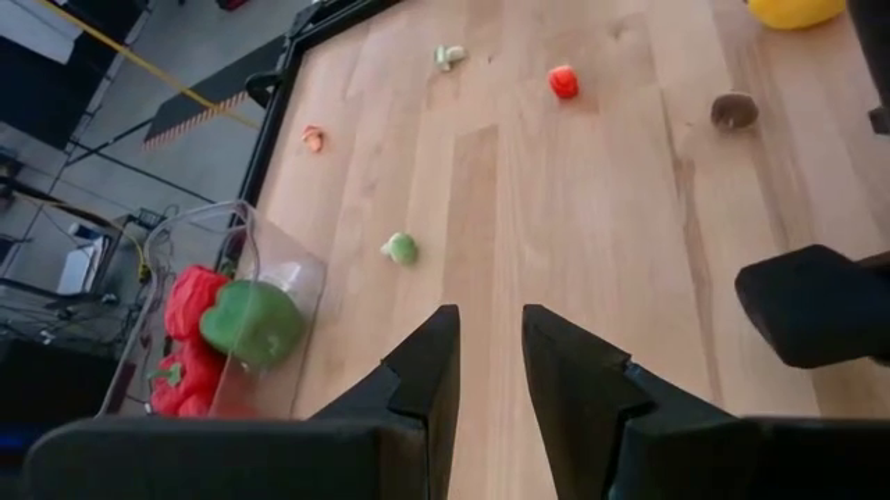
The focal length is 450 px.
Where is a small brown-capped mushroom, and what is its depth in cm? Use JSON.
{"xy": [733, 110], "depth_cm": 29.9}
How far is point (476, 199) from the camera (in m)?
0.41
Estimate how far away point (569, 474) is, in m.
0.08
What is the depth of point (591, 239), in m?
0.33
